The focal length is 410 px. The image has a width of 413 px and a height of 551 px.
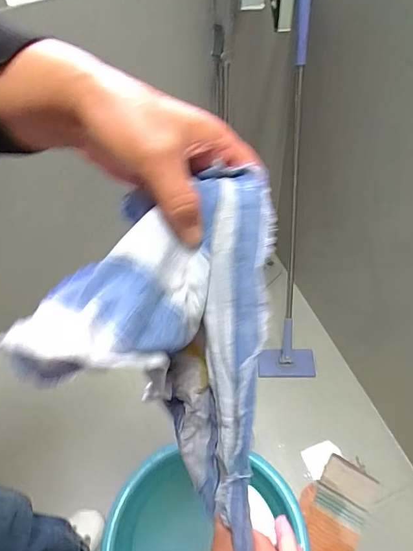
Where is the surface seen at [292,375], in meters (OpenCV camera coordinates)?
(0.237, 0.276, 1.129)

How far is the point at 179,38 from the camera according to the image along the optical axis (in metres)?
0.740

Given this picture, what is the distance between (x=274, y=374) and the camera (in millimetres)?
1135

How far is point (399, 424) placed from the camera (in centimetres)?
102.1

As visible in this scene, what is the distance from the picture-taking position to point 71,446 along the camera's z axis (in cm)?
119.8

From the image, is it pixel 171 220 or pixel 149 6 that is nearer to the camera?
pixel 171 220

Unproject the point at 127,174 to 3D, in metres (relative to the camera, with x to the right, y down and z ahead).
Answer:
(-0.050, -0.064, 0.255)

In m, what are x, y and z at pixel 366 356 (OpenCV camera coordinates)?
(0.430, 0.216, 1.100)

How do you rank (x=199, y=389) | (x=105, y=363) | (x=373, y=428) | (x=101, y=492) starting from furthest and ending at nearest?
(x=101, y=492)
(x=373, y=428)
(x=199, y=389)
(x=105, y=363)

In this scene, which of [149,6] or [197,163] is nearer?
[197,163]

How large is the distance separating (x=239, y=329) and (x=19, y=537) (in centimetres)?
54.6

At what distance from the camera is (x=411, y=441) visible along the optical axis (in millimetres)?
996

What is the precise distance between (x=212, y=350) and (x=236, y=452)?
0.073 meters

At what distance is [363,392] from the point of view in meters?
1.081

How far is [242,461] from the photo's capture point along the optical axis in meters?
0.296

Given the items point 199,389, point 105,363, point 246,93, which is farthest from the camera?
point 246,93

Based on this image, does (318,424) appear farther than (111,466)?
No

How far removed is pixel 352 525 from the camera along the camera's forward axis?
3.090 feet

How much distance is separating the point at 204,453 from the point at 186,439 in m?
0.026

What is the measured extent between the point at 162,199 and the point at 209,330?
0.344 ft

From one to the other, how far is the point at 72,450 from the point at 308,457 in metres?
0.670

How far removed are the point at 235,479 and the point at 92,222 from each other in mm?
268

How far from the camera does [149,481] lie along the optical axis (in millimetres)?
761
